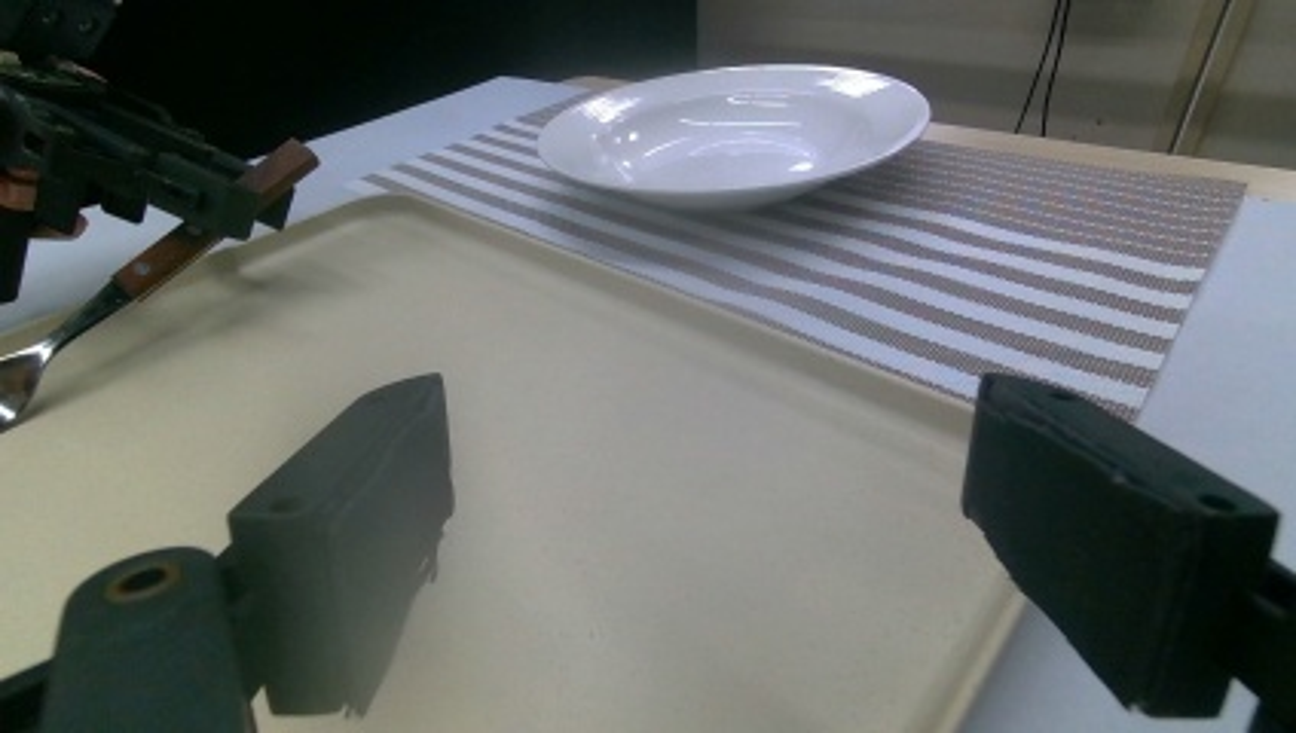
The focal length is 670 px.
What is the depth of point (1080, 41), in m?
1.18
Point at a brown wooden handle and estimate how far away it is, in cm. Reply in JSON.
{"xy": [273, 175], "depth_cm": 30.2}
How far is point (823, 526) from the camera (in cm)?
17.6
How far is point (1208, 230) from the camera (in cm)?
28.1
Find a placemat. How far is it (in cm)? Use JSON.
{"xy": [970, 264], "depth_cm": 27.9}
